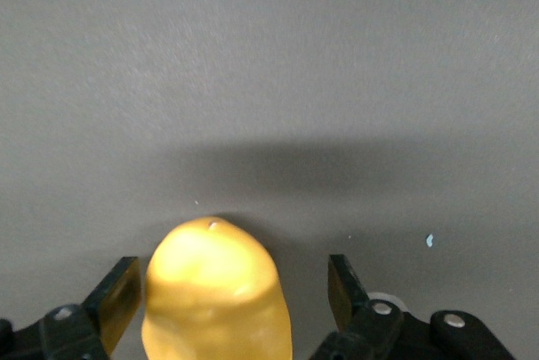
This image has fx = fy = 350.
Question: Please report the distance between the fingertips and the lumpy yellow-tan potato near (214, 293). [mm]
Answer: 26 mm

